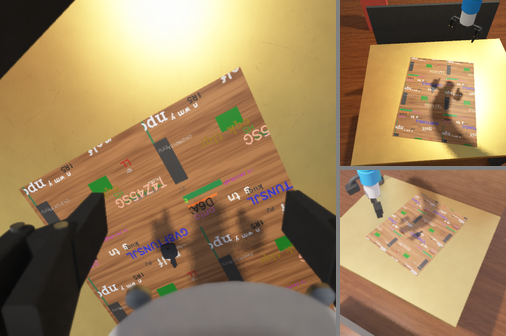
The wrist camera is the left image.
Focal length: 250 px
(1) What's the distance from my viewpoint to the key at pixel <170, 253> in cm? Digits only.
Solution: 37.5
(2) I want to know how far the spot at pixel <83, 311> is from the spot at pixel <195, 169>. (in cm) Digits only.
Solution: 30.8
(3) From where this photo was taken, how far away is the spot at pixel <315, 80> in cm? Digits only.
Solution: 30.3
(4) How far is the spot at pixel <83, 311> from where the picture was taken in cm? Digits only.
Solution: 42.2
